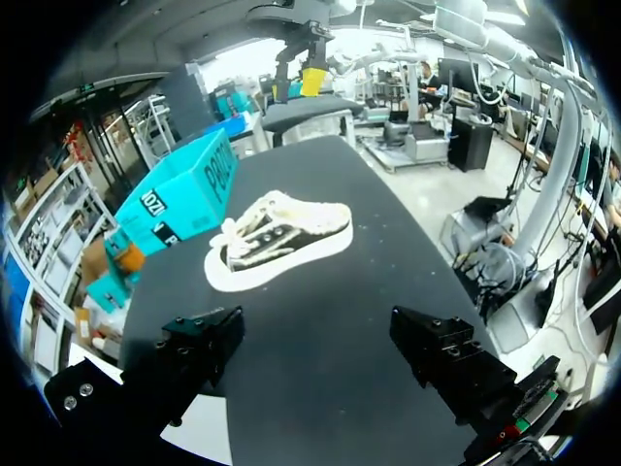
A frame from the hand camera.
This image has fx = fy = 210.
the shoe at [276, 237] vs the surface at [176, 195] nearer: The shoe at [276, 237]
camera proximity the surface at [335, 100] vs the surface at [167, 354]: The surface at [167, 354]
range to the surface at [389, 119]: 205.0 cm
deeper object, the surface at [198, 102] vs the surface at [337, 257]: The surface at [198, 102]
